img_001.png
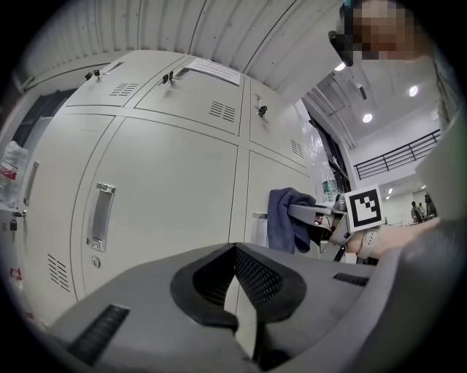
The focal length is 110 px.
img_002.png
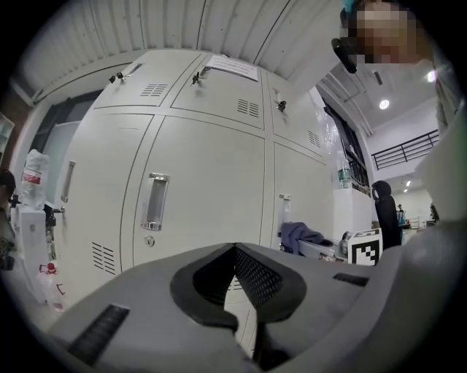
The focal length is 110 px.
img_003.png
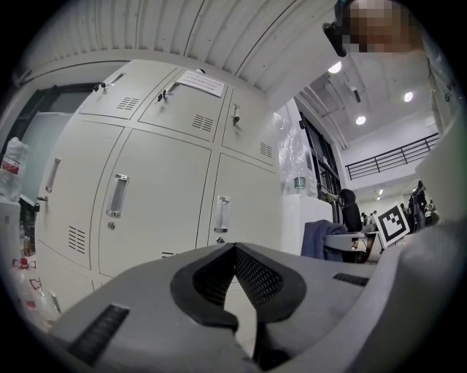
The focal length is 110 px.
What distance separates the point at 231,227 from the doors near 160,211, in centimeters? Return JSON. {"result_cm": 20.6}
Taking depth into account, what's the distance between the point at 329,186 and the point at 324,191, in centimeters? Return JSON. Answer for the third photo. {"result_cm": 145.5}
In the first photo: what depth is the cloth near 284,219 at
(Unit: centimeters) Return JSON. {"result_cm": 21.8}
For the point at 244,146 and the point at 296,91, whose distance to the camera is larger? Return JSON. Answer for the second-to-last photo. {"result": "point at 296,91"}
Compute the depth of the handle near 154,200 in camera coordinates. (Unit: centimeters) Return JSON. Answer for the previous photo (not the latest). {"result_cm": 18.2}
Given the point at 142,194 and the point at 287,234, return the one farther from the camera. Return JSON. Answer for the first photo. {"result": "point at 287,234"}
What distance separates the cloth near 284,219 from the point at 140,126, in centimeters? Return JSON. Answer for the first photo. {"result_cm": 35.9}
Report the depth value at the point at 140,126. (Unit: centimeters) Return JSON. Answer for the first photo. {"result_cm": 16.7}
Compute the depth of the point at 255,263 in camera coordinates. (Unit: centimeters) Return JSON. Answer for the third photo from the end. {"result_cm": 7.3}
